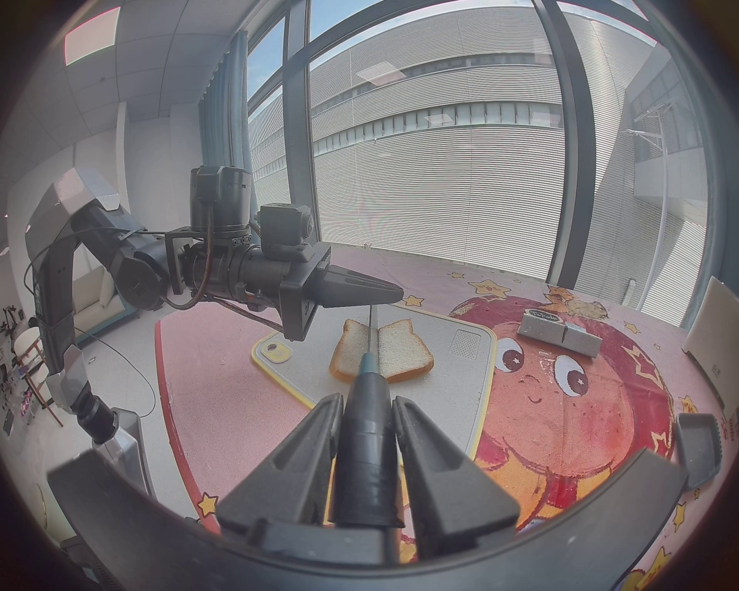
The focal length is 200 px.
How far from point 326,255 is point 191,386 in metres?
0.21

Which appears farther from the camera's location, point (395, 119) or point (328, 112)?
point (328, 112)

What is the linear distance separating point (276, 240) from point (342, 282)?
0.06m

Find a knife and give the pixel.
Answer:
(368,432)

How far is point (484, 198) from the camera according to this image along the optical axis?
69.4 cm

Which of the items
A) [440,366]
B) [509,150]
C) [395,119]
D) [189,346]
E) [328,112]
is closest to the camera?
[440,366]

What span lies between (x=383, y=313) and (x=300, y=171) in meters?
1.26

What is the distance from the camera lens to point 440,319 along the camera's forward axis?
0.865 ft

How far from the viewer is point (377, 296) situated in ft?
0.57

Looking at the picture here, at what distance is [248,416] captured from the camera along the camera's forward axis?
0.14 meters

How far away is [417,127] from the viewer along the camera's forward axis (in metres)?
0.71

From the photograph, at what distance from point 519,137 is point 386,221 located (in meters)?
0.73

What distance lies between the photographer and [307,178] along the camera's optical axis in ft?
3.84

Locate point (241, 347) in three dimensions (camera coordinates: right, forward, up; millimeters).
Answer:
(-165, 231, -68)

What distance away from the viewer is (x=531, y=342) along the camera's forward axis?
8.16 inches

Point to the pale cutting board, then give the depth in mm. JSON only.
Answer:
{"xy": [454, 385], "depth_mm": 167}

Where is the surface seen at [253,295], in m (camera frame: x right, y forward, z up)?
(-0.095, 0.152, 0.000)

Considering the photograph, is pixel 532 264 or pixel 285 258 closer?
pixel 285 258

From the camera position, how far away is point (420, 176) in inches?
32.11
